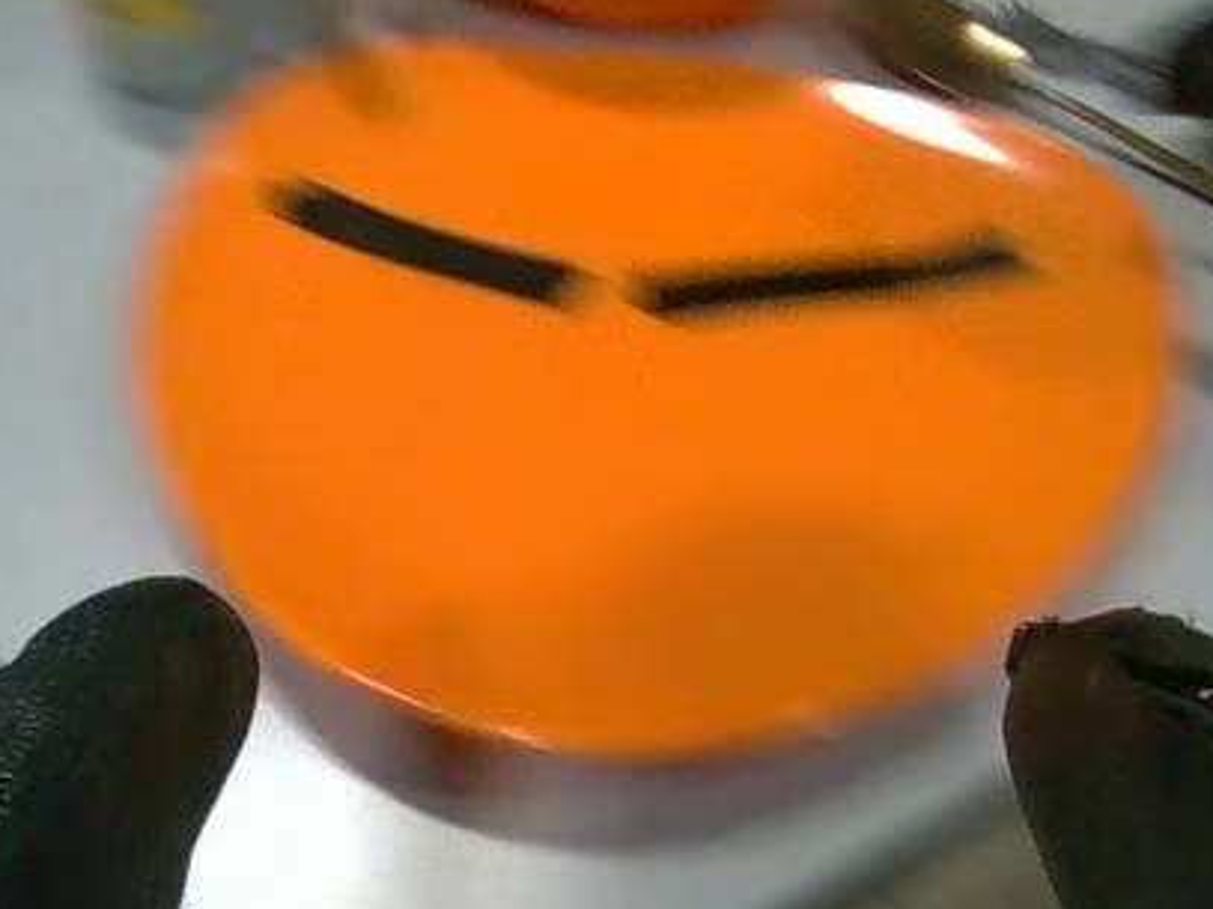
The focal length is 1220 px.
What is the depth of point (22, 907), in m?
0.06
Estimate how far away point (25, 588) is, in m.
0.23
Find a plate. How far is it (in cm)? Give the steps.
Location: (633, 397)
Endpoints: (137, 326), (1141, 486)
Apparent span = √((1141 − 137)² + (486 − 326)²) = 1017 px
True span ≈ 20.6 cm
Distance = focal length × true span ÷ apparent span = 1220 × 20.6 ÷ 1017 = 24.7 cm
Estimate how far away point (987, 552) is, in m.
0.23
